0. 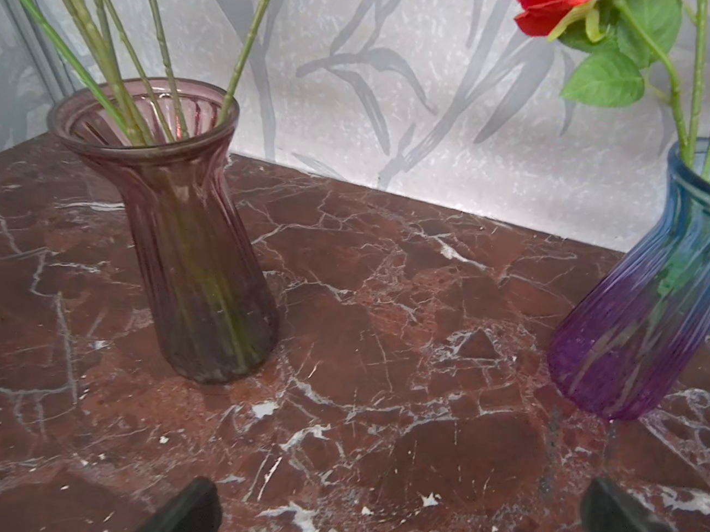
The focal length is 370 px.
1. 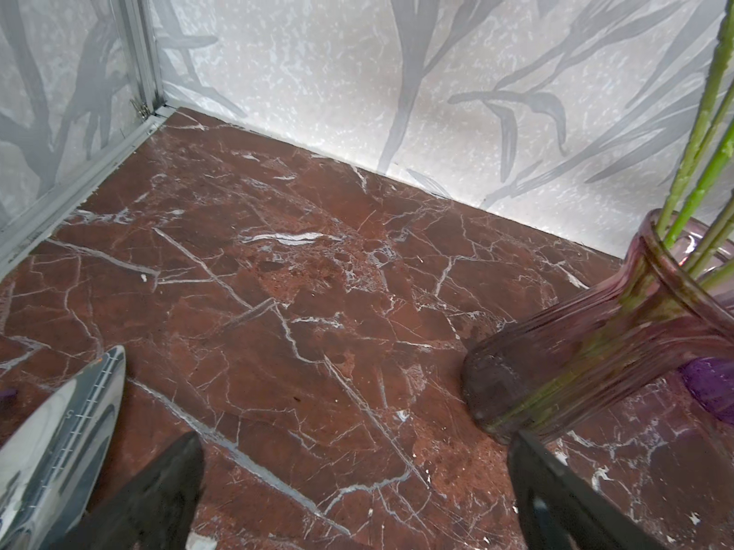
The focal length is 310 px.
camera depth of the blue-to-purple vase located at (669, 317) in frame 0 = 0.254 m
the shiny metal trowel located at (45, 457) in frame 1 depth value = 0.186 m
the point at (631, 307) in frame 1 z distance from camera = 0.203 m
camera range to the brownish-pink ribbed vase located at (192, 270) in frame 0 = 0.278 m
